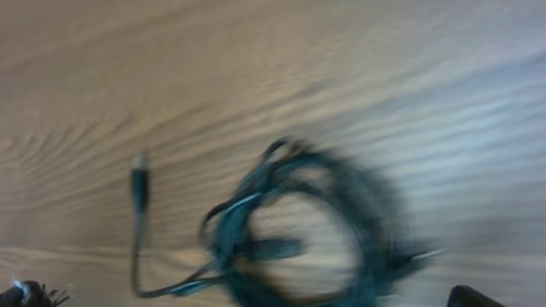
depth of pixel x=195, y=261 (centimeters)	32.5
coil in view	Yes
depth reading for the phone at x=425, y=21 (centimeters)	Not in this picture
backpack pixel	Not in the image
est. distance pixel x=88, y=194 to pixel x=73, y=88 (centimeters)	11.5
